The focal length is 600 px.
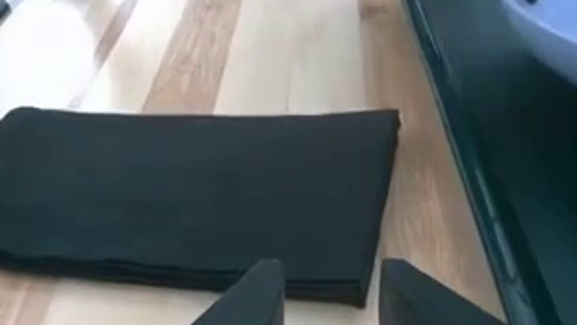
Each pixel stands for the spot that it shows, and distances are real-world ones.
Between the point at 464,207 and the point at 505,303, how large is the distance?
65 millimetres

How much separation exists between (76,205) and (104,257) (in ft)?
0.144

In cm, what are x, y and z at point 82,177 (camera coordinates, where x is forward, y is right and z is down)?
(30.7, -10.6, 0.8)

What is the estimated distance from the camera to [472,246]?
246 millimetres

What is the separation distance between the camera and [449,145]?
29.8 cm

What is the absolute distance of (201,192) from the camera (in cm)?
28.7

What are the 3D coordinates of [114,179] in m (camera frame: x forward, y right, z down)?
(0.303, -0.089, 0.009)

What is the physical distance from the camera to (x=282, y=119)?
12.87 inches

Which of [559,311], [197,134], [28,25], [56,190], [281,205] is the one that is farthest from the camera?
[28,25]

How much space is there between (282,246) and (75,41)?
28.7 centimetres

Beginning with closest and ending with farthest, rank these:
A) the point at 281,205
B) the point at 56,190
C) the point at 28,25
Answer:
the point at 281,205 → the point at 56,190 → the point at 28,25

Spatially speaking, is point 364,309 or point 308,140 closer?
point 364,309

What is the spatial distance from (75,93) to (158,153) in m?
0.110

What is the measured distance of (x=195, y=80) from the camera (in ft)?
1.256

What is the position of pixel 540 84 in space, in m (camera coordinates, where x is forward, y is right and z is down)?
(0.325, 0.135, -0.042)

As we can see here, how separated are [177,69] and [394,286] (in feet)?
1.073

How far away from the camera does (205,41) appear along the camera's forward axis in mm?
424

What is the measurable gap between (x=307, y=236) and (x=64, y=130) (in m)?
0.171

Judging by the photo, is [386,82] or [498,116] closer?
[498,116]

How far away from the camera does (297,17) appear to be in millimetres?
433

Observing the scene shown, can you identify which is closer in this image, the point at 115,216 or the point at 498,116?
the point at 115,216

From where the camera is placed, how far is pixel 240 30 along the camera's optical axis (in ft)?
1.407

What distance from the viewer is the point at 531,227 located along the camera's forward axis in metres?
0.248
